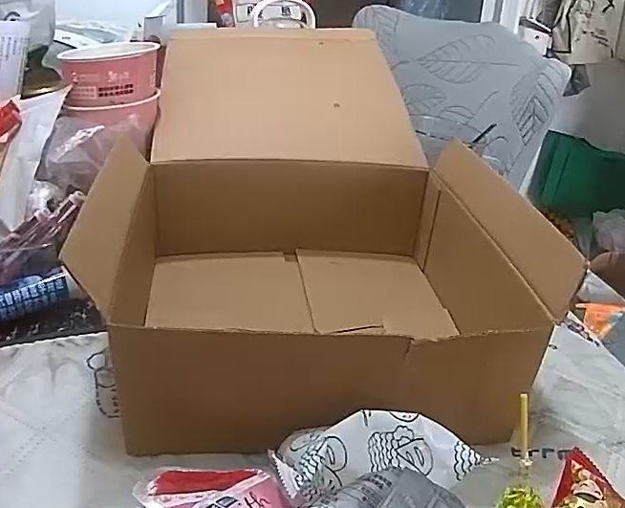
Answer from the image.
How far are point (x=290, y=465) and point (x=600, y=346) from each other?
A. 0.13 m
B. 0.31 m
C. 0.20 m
B. 0.31 m

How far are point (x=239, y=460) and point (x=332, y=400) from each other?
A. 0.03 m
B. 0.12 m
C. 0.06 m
C. 0.06 m

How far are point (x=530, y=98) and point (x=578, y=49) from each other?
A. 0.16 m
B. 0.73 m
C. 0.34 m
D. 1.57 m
D. 1.57 m

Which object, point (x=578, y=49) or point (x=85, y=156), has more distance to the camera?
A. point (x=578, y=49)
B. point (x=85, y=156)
A. point (x=578, y=49)

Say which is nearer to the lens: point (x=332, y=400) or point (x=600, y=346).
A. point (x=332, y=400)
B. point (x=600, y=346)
A. point (x=332, y=400)

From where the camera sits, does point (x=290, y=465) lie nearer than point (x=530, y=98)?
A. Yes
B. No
A. Yes

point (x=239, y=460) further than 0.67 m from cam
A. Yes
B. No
B. No

